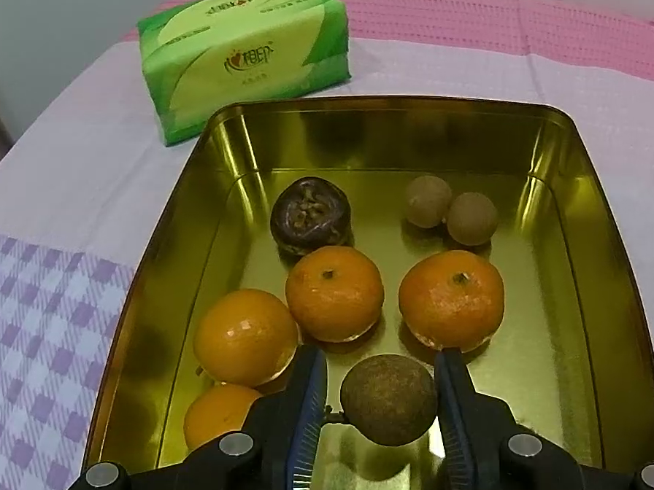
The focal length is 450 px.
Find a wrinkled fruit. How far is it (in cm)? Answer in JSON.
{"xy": [310, 216], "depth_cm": 19.8}
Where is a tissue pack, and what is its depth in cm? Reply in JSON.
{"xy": [242, 53], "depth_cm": 24.5}
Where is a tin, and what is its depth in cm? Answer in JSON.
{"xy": [603, 217], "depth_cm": 16.0}
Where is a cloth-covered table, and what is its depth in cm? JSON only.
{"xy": [33, 201], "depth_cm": 24.3}
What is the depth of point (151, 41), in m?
0.237
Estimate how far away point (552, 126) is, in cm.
20.1
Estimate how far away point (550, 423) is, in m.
0.157
